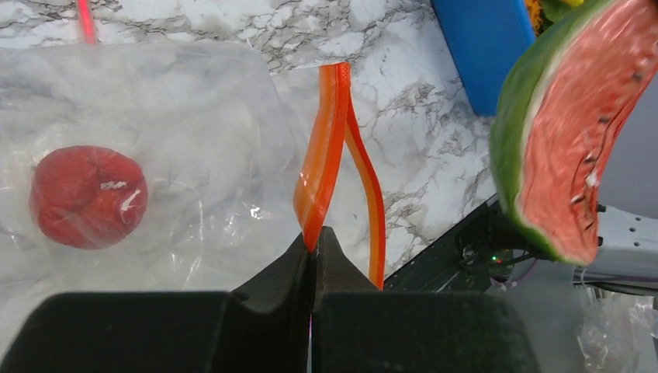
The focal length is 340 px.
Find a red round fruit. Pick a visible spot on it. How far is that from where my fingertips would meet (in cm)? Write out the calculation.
Where the fingertips would meet: at (315, 232), depth ≈ 14.9 cm
Red round fruit: at (90, 193), depth ≈ 24.4 cm
Forward = object depth - fingertip depth = 24.4 - 14.9 = 9.5 cm
Right of the fingertips ≈ -17.0 cm
Down from the fingertips ≈ -1.6 cm
Straight-line distance = √(forward² + right² + down²) = √(9.5² + (-17.0)² + (-1.6)²) = 19.5 cm
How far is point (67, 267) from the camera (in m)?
0.24
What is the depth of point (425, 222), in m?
0.47
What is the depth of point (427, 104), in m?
0.49
